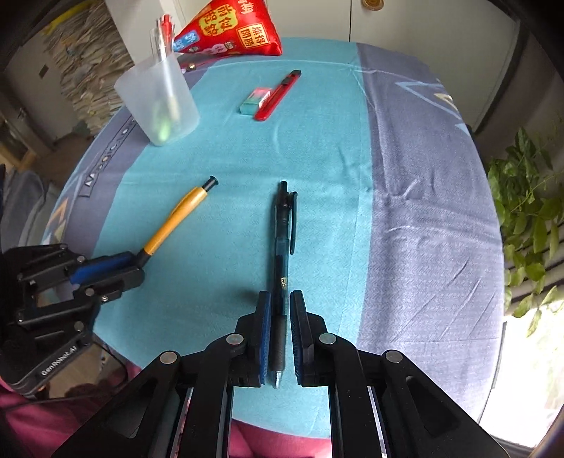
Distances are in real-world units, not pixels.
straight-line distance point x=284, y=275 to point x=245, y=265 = 1.1 in
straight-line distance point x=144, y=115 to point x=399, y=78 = 13.5 in
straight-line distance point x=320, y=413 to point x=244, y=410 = 1.9 in
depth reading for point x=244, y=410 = 4.2 in
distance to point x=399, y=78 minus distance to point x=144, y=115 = 2.3 in
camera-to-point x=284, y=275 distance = 5.3 in
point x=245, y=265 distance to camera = 5.6 in
